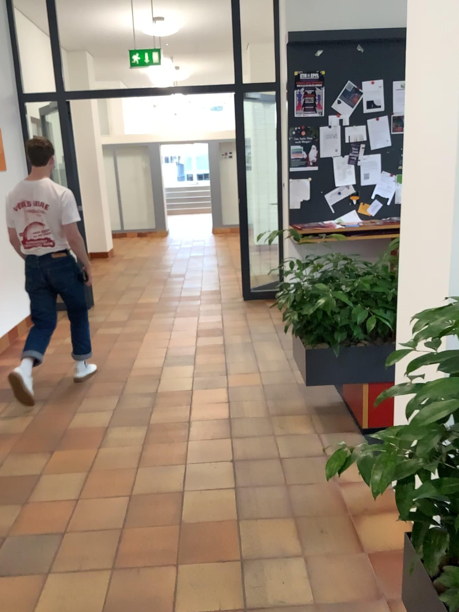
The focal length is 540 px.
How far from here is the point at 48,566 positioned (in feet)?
7.02

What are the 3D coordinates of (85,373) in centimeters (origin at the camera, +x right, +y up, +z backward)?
(-108, -51, -406)

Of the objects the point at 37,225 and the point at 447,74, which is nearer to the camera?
the point at 447,74

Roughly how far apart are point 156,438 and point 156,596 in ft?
3.92

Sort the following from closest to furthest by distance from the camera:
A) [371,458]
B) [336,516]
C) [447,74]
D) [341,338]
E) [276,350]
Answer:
[371,458] < [447,74] < [336,516] < [341,338] < [276,350]

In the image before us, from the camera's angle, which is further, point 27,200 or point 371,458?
point 27,200

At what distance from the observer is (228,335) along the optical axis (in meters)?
4.93

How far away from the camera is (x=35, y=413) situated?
139 inches

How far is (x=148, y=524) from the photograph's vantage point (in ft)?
7.75

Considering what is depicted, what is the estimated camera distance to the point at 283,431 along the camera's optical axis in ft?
10.3

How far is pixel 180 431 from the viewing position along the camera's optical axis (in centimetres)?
319

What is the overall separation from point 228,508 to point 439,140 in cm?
175

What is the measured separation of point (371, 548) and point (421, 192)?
4.63 feet

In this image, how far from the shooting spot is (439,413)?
1.07 metres

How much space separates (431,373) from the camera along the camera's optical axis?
167cm

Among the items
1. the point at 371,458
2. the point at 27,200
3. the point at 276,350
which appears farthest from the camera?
the point at 276,350

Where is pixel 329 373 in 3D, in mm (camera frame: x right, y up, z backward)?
(552, -374, -2980)

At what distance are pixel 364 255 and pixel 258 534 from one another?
1743mm

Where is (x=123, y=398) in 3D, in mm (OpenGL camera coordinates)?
(-727, -633, -3691)

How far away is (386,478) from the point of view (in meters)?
1.14

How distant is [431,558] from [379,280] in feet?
6.12

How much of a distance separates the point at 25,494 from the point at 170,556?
90 cm
